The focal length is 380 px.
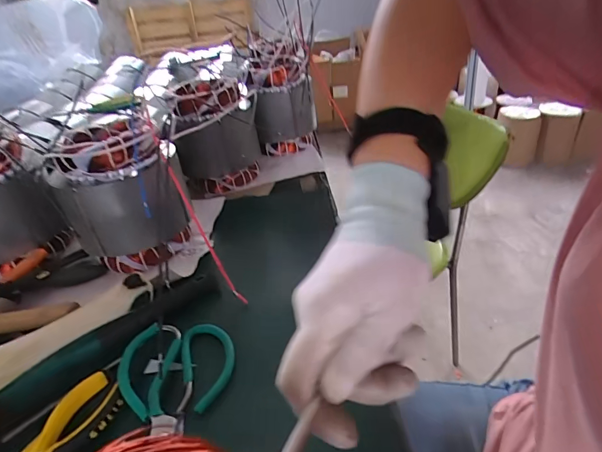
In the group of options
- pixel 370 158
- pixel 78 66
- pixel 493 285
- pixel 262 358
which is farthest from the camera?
pixel 493 285

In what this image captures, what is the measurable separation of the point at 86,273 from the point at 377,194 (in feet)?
1.51

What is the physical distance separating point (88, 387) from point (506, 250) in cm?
163.6

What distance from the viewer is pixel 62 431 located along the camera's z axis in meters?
0.35

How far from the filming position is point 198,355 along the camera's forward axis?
0.41 m

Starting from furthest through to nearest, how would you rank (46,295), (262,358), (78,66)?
(78,66)
(46,295)
(262,358)

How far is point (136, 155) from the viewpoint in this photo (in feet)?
1.55

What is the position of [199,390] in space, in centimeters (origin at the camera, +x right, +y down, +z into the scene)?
(-9.7, 15.6, 37.3)

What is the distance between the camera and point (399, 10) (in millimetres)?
312

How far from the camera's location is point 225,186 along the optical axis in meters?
0.73

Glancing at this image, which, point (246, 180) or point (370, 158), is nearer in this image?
point (370, 158)

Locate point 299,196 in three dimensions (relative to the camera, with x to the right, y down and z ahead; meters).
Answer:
(-0.002, -0.054, 0.697)

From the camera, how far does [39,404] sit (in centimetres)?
39.4

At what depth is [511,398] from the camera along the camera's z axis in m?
0.48

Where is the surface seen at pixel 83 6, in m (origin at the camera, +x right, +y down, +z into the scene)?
(-0.609, -0.614, 1.068)

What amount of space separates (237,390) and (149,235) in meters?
0.28

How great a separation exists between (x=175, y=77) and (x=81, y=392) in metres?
0.97

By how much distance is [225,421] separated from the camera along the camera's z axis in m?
0.35

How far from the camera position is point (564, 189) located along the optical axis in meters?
2.02

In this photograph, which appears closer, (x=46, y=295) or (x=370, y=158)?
(x=370, y=158)

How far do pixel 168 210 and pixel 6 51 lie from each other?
0.95 m

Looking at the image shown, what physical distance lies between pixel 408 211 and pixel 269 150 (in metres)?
0.66

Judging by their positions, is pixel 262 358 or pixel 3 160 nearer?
pixel 262 358
